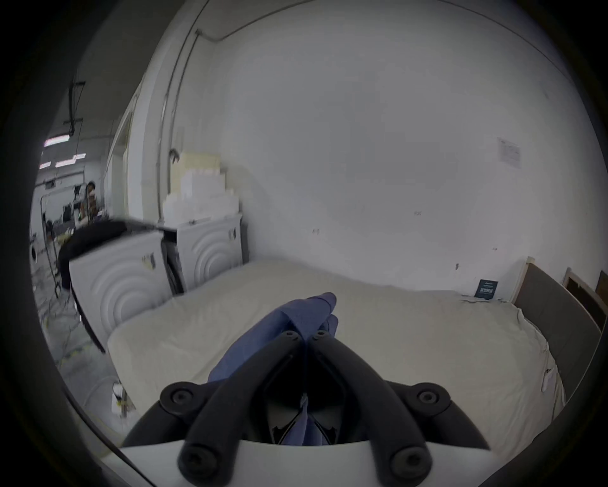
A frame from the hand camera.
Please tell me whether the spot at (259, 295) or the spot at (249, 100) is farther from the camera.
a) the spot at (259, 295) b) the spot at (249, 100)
b

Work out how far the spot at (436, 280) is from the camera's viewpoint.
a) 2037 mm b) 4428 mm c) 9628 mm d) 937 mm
d

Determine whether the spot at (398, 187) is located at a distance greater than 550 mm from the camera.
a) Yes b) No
a

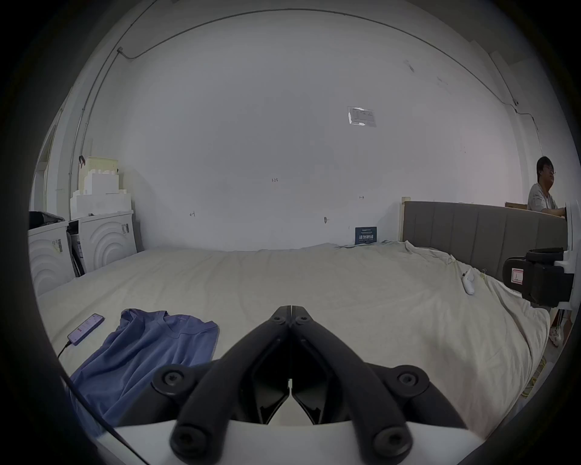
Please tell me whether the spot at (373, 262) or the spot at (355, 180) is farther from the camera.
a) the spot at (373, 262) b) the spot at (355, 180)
b

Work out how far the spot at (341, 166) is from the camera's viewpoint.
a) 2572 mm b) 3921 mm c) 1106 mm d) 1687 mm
c

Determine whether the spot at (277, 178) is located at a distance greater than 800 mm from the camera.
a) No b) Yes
b

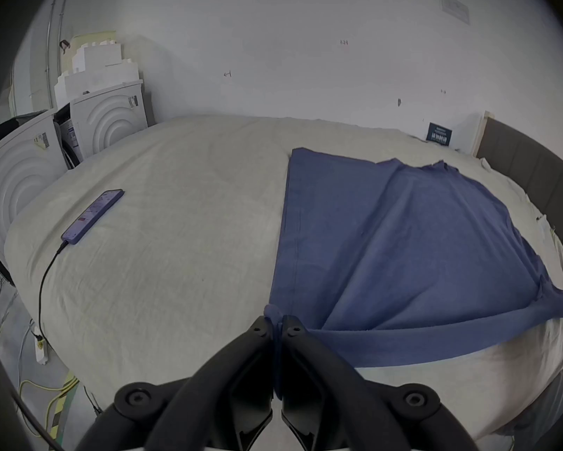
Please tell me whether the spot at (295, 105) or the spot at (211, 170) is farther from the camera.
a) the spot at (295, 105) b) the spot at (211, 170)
a

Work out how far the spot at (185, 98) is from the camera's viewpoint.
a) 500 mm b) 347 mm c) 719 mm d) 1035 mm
d

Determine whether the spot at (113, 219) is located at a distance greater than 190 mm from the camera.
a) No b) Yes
b

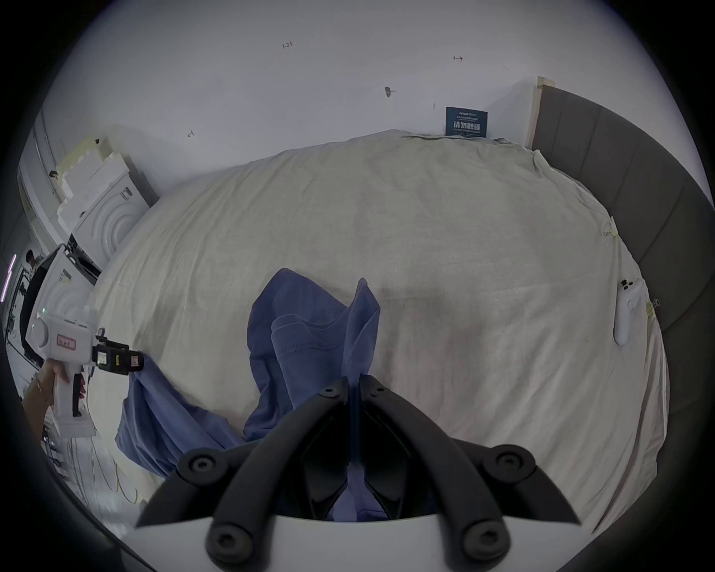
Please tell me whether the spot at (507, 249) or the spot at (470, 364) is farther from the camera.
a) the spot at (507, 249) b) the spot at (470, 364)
a

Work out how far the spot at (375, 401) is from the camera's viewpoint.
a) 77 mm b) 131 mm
a

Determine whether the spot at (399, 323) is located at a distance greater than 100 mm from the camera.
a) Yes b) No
a

